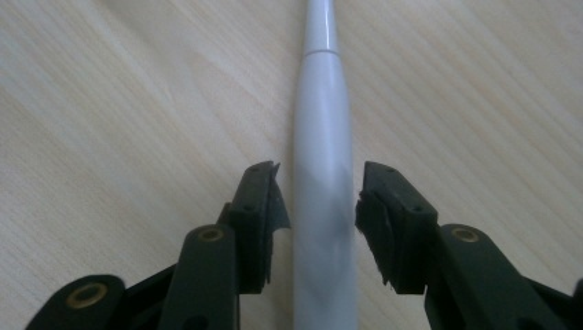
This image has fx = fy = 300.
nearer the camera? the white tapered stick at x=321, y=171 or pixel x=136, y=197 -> That's the white tapered stick at x=321, y=171.
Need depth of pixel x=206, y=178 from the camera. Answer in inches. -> About 5.3 in from the camera.
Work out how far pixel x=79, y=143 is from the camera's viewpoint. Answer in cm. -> I'd say 12.8 cm.
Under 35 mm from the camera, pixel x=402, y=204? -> No.
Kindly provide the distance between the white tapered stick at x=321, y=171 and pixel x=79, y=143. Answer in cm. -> Roughly 10.5 cm.
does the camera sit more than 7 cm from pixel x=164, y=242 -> Yes.
